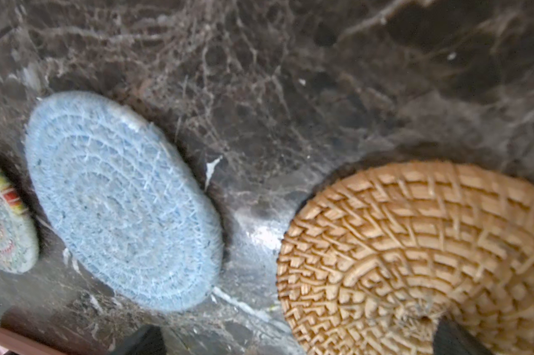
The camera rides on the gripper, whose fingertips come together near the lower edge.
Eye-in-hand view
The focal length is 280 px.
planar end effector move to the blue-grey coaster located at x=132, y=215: left: 7.5 cm, up: 1.8 cm
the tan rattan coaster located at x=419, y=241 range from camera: 8.4 cm
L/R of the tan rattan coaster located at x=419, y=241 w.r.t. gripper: right
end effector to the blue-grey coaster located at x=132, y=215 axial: 4.3 cm
